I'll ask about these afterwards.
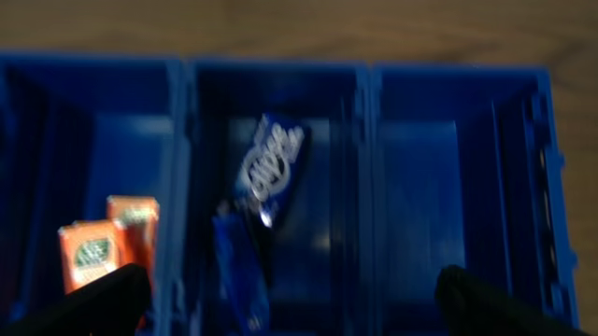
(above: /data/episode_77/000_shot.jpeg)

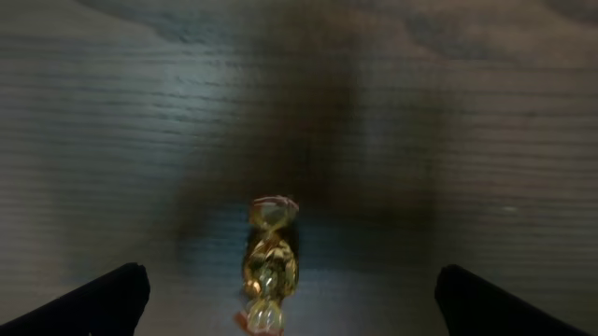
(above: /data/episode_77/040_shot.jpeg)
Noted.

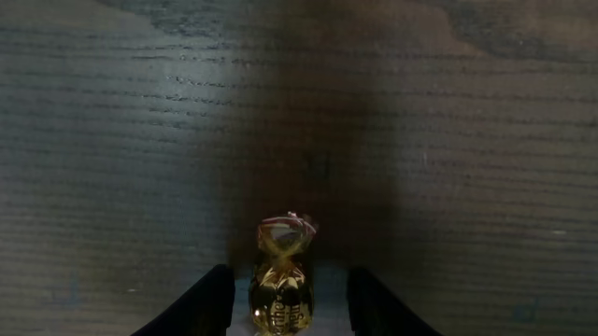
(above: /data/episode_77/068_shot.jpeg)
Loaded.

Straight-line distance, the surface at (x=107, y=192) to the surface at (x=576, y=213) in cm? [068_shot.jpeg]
15.5

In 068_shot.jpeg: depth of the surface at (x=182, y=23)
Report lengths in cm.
8.5

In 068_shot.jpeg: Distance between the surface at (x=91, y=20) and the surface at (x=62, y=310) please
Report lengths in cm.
9.9

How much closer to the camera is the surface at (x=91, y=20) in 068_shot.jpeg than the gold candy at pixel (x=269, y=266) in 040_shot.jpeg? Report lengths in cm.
2.4

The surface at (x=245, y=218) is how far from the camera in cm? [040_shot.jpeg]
11.7

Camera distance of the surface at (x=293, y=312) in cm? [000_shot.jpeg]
21.4

